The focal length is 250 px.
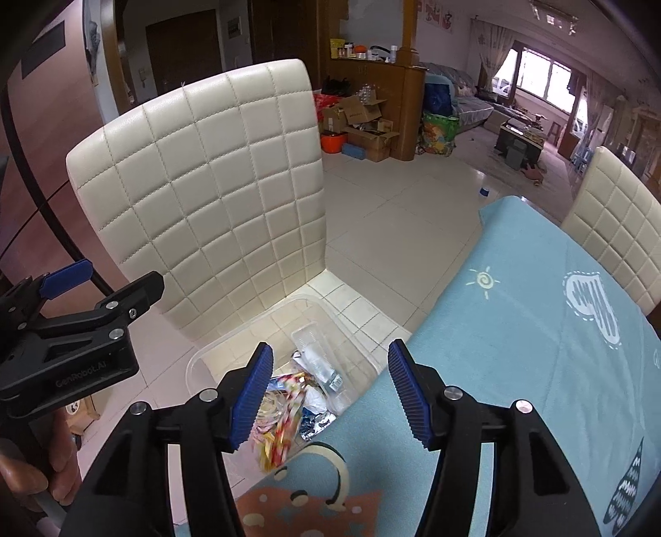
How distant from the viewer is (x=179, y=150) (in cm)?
26.5

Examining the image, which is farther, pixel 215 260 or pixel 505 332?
pixel 215 260

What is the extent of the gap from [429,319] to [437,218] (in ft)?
4.826

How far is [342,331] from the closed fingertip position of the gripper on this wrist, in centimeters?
26.2

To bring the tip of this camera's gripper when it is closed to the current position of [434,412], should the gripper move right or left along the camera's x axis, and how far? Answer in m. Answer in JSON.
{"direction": "right", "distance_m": 0.031}

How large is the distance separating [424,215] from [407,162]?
0.758 m

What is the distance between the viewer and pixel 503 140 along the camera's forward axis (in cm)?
214.9

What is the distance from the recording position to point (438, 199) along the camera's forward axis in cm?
165.0

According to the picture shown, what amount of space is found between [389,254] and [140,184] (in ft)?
4.011

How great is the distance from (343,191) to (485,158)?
186.1 centimetres

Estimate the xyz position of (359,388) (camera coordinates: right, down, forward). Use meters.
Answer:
(0.050, 0.189, 0.419)

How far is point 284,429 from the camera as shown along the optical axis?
15.75 inches

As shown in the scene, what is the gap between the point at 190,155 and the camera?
28.0 centimetres

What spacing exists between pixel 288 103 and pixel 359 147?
1.872m

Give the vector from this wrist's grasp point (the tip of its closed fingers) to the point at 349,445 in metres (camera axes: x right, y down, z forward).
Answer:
(0.013, 0.092, 0.039)

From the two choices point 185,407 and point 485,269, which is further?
point 485,269

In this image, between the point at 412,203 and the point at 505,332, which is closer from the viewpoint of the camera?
the point at 505,332

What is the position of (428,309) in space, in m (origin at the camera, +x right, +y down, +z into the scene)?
(0.456, 0.134, 1.122)

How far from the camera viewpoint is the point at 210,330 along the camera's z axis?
0.491m

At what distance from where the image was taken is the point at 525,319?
0.226m

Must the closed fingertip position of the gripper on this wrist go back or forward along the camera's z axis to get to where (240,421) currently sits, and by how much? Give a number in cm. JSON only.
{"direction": "back", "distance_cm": 6.0}

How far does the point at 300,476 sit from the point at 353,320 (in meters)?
0.443

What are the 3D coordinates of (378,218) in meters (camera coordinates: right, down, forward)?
(0.292, -0.380, 1.507)

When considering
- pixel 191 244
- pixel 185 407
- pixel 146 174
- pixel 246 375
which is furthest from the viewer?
pixel 191 244

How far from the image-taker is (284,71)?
0.284 m

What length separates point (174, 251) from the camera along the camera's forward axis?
33.5 centimetres

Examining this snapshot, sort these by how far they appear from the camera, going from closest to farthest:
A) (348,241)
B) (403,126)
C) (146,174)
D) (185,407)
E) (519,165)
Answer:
1. (185,407)
2. (146,174)
3. (348,241)
4. (403,126)
5. (519,165)
